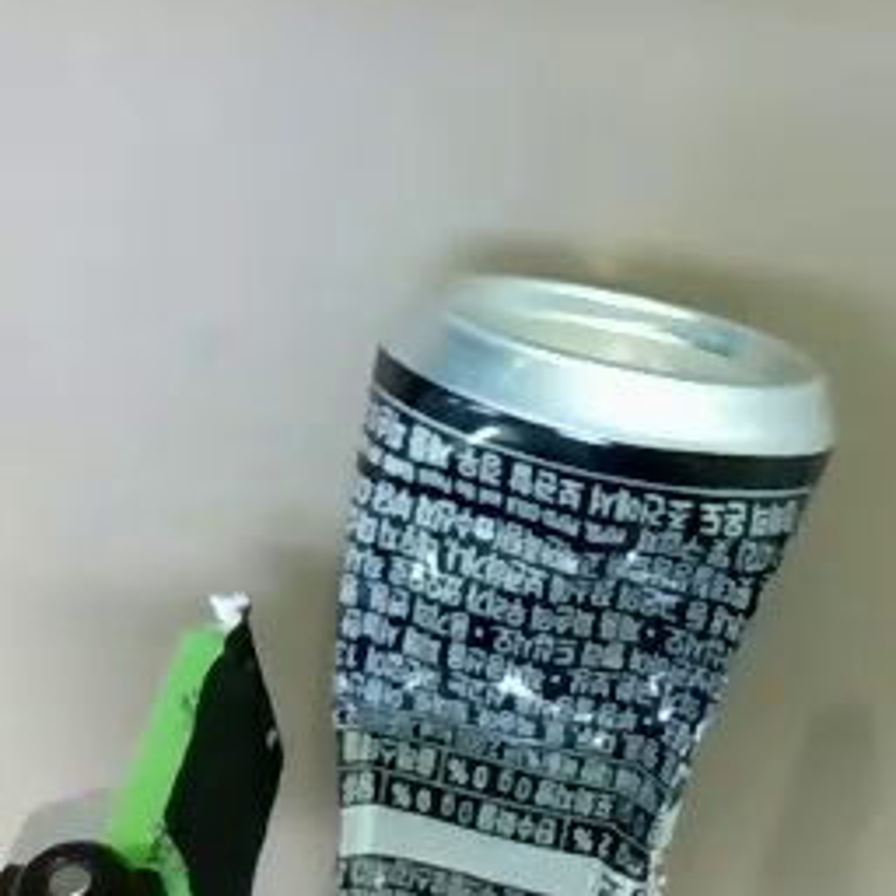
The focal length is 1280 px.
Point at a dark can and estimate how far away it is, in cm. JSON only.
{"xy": [586, 460], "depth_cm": 10.9}
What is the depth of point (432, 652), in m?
0.119
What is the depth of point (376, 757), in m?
0.122
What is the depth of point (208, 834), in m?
0.119
